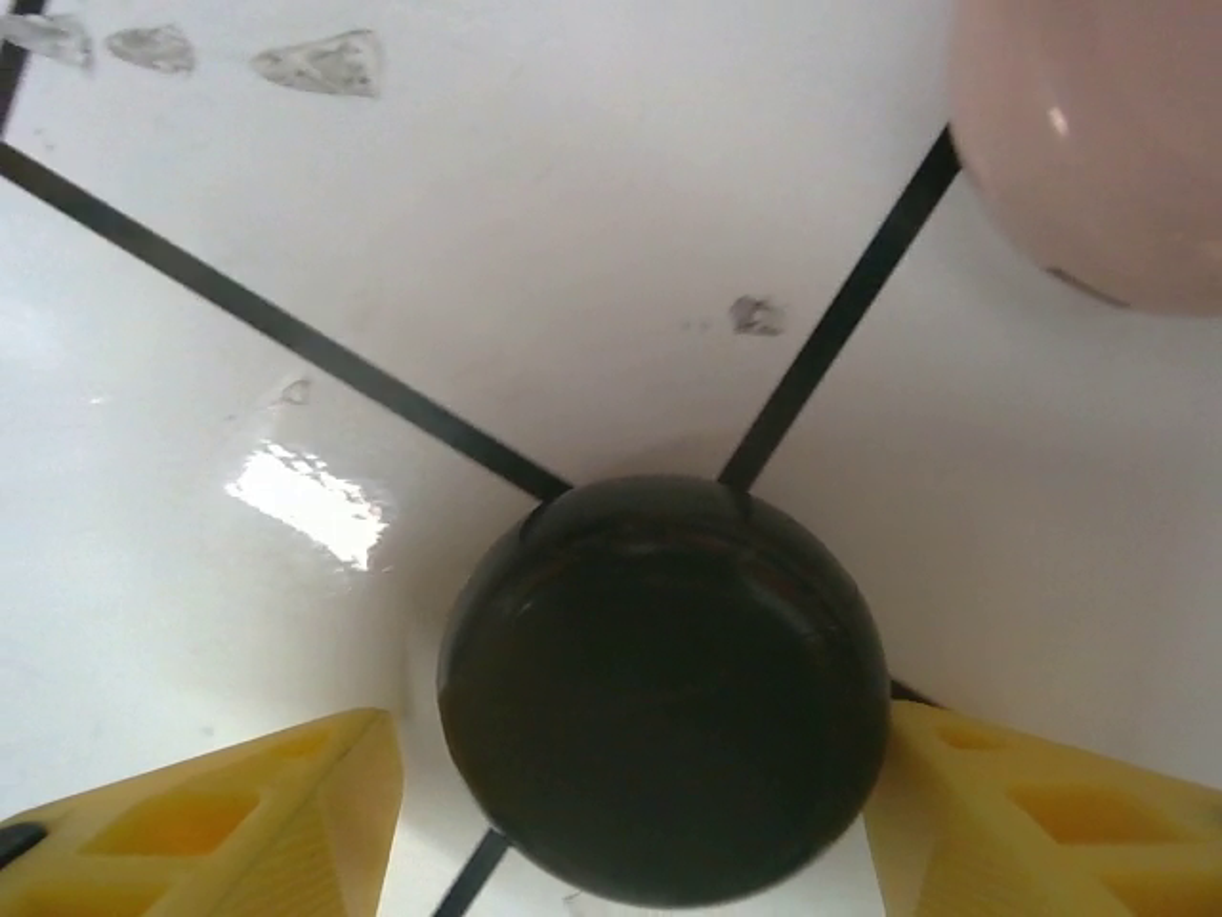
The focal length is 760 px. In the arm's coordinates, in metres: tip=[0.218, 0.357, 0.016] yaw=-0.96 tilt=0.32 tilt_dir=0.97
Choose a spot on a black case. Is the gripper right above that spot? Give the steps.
Black case: at (659, 688)
Where the gripper would land: (627, 744)
Offset right in the picture ≈ 0.005 m
Offset up in the picture ≈ 0.016 m
Picture right, in the arm's axes = (cos(yaw), sin(yaw)) = (cos(-0.96), sin(-0.96)) = (0.574, -0.819)
Picture up, in the arm's axes = (-sin(yaw), cos(yaw)) = (0.819, 0.574)
Move = offset right × picture right + offset up × picture up = 0.005 × (0.574, -0.819) + 0.016 × (0.819, 0.574) = (0.016, 0.005) m
Target = tip + move = (0.218, 0.357) + (0.016, 0.005) = (0.234, 0.362) m
Length of the move = √(0.016² + 0.005²) = 0.017 m
Lined up (within 0.02 m)? 0.017 < 0.02, so yes
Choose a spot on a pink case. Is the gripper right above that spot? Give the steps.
Pink case: at (1108, 153)
Where the gripper would land: (627, 744)
Offset right in the picture ≈ 0.043 m
Offset up in the picture ≈ 0.064 m
Picture right, in the arm's axes = (cos(yaw), sin(yaw)) = (cos(-0.96), sin(-0.96)) = (0.574, -0.819)
Picture up, in the arm's axes = (-sin(yaw), cos(yaw)) = (0.819, 0.574)
Move = offset right × picture right + offset up × picture up = 0.043 × (0.574, -0.819) + 0.064 × (0.819, 0.574) = (0.077, 0.002) m
Target = tip + move = (0.218, 0.357) + (0.077, 0.002) = (0.295, 0.359) m
Length of the move = √(0.077² + 0.002²) = 0.077 m
Lined up (within 0.02 m)? 0.077 ≥ 0.02, so no
